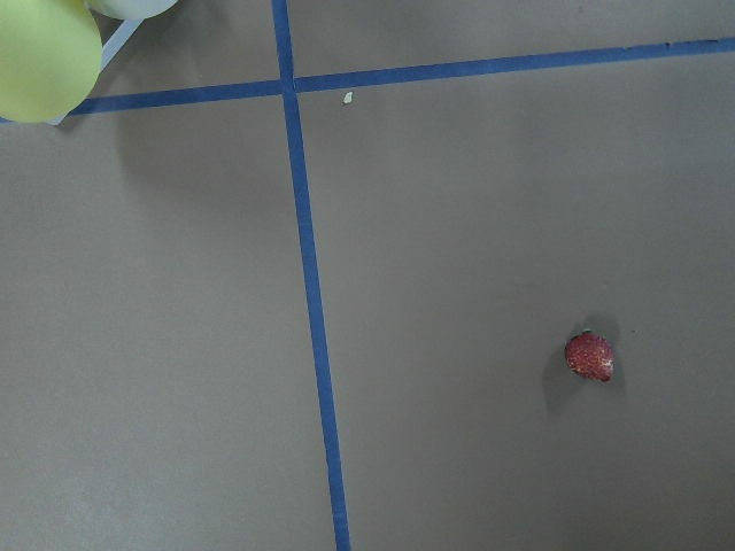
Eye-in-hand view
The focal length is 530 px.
Range to the spot at x=337, y=72? Round it. -> Its depth is about 36 centimetres.
Say the depth of the spot at x=5, y=148. Round it. -> I'd say 35 centimetres.
Tell me the distance between the camera and the spot at x=650, y=358. Round it. -> Looks like 38 centimetres.
Determine whether the spot at x=90, y=193 is positioned at a distance of less than 20 centimetres from the camera. -> nope
Say the depth of the spot at x=250, y=223. Round it. -> Its depth is about 36 centimetres.
